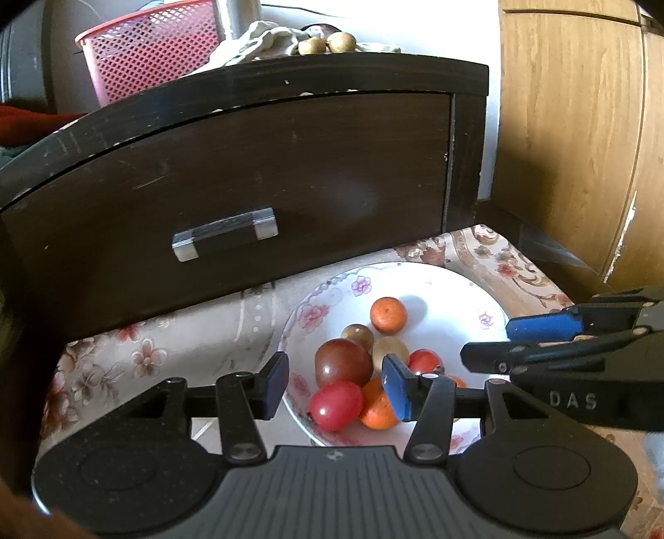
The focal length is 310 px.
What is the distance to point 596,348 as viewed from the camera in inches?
3.60

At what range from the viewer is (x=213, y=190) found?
233 mm

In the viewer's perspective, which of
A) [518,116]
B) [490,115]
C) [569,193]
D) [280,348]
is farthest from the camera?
[490,115]

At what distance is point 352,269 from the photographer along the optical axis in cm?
28.1

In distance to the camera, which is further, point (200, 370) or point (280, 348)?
point (200, 370)

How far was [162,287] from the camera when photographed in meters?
0.266

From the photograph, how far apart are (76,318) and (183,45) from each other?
0.364m

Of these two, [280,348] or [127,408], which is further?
[280,348]

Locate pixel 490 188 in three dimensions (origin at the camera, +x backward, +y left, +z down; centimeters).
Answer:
(-83.6, -48.4, -30.5)

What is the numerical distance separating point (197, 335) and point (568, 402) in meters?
0.288

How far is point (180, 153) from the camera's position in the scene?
205 millimetres

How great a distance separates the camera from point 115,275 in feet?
0.789

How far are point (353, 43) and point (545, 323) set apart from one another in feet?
0.922

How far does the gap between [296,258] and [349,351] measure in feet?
0.414

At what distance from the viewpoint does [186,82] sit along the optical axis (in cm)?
17.0

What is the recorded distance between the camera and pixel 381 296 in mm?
282

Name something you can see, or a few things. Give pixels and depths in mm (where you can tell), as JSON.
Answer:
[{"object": "dark red plum", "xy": [343, 362], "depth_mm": 200}, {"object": "white flowered plate", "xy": [448, 285], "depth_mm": 263}, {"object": "tan round fruit", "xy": [390, 349]}, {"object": "wooden panel", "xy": [581, 124]}]

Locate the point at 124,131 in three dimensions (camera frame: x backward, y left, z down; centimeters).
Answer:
(-17.3, 16.0, -11.9)
